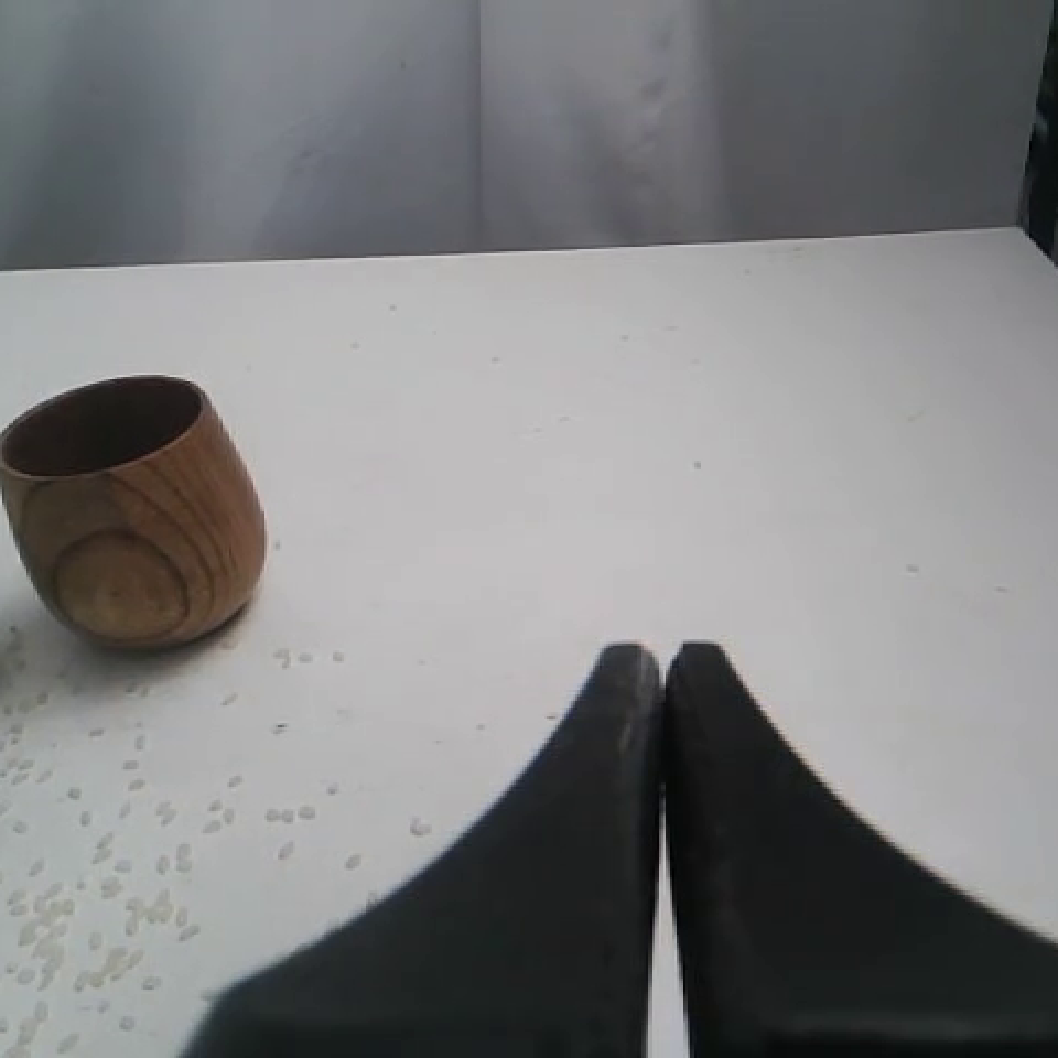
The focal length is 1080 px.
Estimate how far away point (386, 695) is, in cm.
37.5
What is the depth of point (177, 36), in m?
0.774
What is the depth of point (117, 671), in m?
0.383
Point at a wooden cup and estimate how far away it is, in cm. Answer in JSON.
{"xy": [133, 512], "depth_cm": 34.4}
